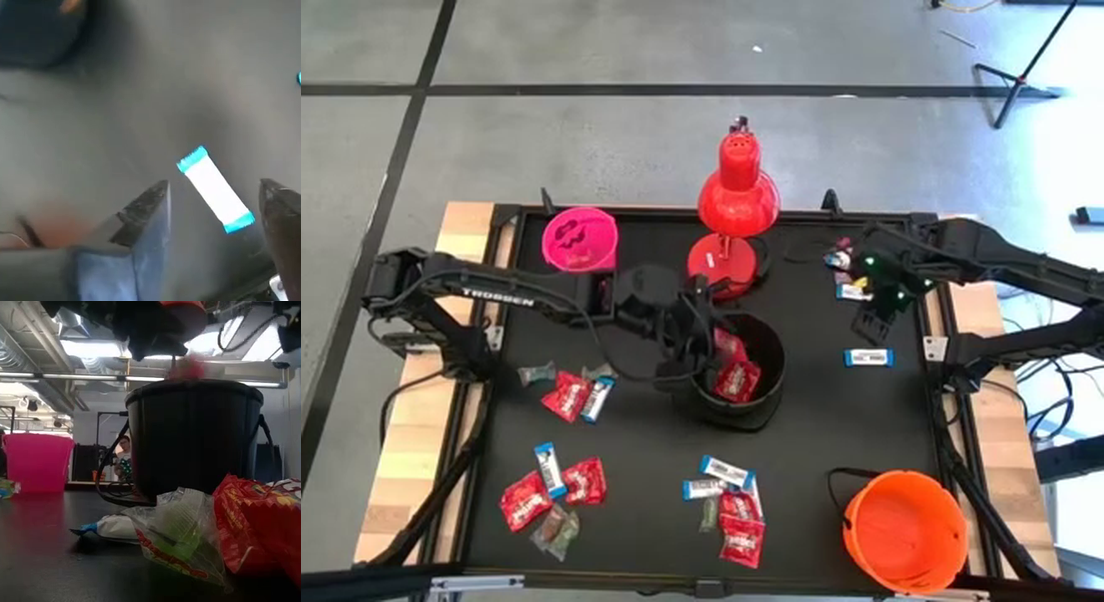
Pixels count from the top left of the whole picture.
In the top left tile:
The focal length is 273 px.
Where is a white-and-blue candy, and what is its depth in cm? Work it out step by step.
Pixel: (213, 200)
Edge pixels: (189, 154), (242, 227)
Apparent size = sqrt((242 - 189)**2 + (227 - 154)**2) = 90 px
True size ~ 9.7 cm
Depth = focal length * true size / apparent size = 273 * 9.7 / 90 = 29.4 cm
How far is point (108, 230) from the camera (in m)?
0.066
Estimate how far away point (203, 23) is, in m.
0.264
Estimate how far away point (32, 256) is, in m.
0.036
